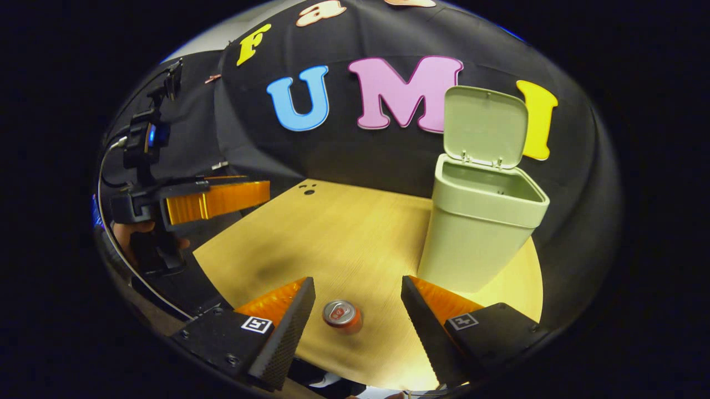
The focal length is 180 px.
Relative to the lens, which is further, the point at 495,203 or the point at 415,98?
the point at 415,98

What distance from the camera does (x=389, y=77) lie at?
1.275ft

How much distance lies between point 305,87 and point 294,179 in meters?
0.536

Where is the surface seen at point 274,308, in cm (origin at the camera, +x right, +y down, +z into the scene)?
(-5.1, 7.4, 8.8)

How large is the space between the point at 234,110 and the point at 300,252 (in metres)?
0.911

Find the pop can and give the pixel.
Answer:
[342, 314]

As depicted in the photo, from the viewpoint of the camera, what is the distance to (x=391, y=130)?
52.5cm

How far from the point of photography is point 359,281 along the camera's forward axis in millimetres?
370

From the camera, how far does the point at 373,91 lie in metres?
0.443

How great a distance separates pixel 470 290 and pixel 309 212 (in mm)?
577

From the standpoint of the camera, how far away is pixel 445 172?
0.379m

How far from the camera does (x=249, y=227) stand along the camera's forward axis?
1.868 feet

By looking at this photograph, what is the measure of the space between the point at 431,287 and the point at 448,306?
0.101 ft

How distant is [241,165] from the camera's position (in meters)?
0.795

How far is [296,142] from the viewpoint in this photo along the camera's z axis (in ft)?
2.317

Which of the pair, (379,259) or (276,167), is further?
(276,167)

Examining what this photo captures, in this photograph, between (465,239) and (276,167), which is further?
(276,167)

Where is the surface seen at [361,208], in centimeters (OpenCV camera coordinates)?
(2.4, 0.6, 64.4)
